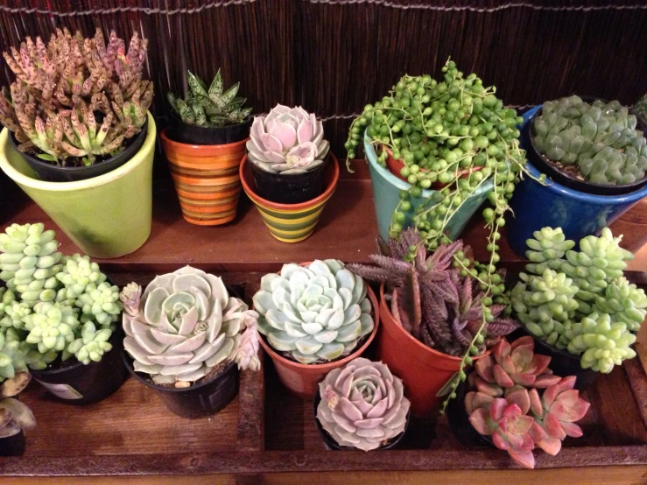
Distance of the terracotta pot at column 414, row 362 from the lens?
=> Maybe 54.8cm.
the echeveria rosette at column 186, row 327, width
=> Maybe 10.4cm.
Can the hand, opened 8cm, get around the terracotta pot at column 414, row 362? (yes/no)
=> no
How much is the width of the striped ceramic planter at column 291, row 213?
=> About 8.6cm across.
